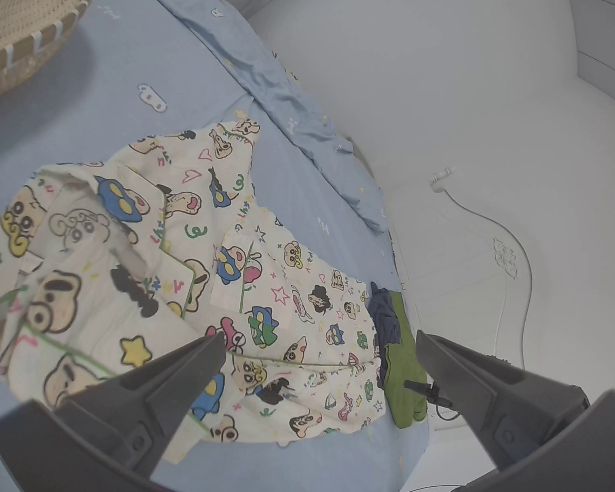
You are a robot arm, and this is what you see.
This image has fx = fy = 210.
Q: How much depth separates the surface at column 205, row 346 from the surface at column 378, row 384?
A: 33.3 centimeters, approximately.
Q: How much depth separates the surface at column 195, row 137 from the surface at column 424, row 238?
A: 84.7 centimeters, approximately.
Q: How much depth separates the surface at column 303, row 211 from the surface at column 449, row 163?
A: 75.1 centimeters, approximately.
Q: How far is the surface at column 205, row 346 located from the surface at column 378, row 384?
A: The distance is about 47.5 centimeters.
Q: Looking at this photo, what's the depth of the surface at column 230, row 57?
A: Estimated at 37.7 centimeters.
Q: Now find how far the surface at column 449, row 163 is from the surface at column 230, row 57.
A: It's about 143.9 centimeters.
